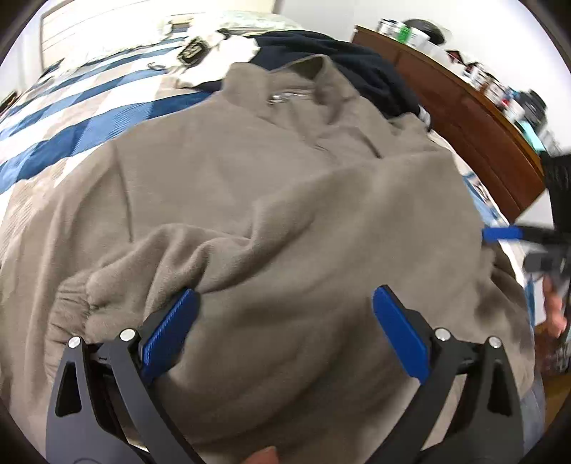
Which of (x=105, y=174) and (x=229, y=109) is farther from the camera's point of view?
(x=229, y=109)

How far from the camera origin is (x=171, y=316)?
0.084m

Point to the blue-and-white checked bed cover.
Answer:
(71, 118)

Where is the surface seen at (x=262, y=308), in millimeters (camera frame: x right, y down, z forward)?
(-13, 44, 119)

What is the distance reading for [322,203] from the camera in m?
0.162

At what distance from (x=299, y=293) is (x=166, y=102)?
0.401 m

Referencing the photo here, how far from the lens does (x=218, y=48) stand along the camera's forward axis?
1.068ft

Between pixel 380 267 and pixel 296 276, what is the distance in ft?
0.227

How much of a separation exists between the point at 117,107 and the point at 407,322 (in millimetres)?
534

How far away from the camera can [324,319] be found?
0.128 m

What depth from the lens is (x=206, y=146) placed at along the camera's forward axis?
20.7 centimetres

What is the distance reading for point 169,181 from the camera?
0.583 ft

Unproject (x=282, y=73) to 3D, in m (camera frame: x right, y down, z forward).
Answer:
(-0.005, -0.276, 0.314)

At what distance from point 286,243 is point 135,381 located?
116 mm

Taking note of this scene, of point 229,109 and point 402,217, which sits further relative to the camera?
point 229,109

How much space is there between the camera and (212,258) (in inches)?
4.71

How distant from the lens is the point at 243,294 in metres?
0.119

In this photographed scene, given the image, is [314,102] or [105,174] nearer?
[105,174]

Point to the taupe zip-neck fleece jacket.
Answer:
(286, 186)
